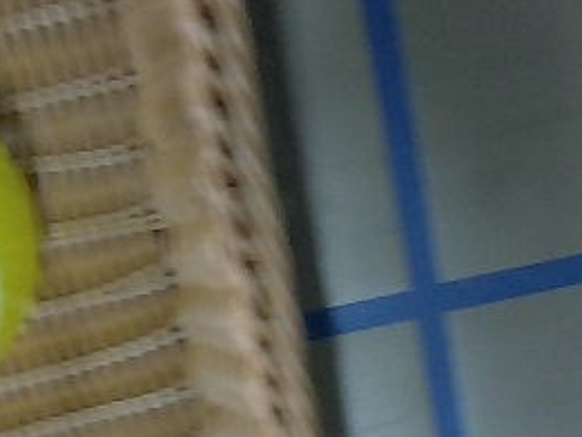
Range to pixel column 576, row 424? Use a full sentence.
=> Along the camera's viewing axis, pixel column 576, row 424 is 13.3 inches out.
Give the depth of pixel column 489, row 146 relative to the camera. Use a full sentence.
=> In camera coordinates, pixel column 489, row 146 has a depth of 12.5 inches.
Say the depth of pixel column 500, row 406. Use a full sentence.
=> The camera sees pixel column 500, row 406 at a depth of 13.3 inches.
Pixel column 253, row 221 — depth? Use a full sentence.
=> The distance between the lens and pixel column 253, row 221 is 10.3 inches.
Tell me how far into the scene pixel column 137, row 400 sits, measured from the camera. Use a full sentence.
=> In camera coordinates, pixel column 137, row 400 has a depth of 12.7 inches.
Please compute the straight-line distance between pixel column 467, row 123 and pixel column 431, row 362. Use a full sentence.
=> A string stretched from pixel column 467, row 123 to pixel column 431, row 362 would measure 3.0 inches.
